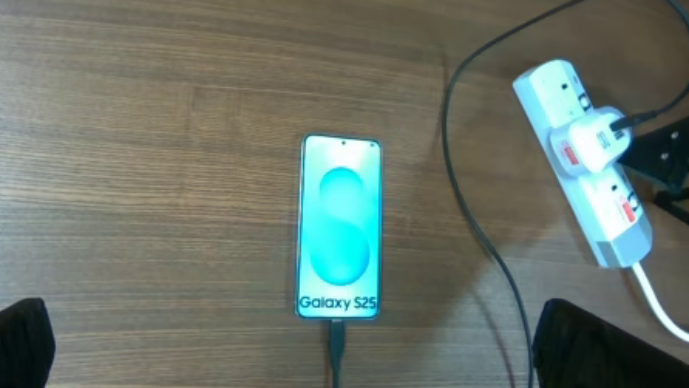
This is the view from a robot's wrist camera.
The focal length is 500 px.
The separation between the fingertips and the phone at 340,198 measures 13 inches.
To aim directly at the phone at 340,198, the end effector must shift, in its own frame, down.
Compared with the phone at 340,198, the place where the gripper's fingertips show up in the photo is lower.
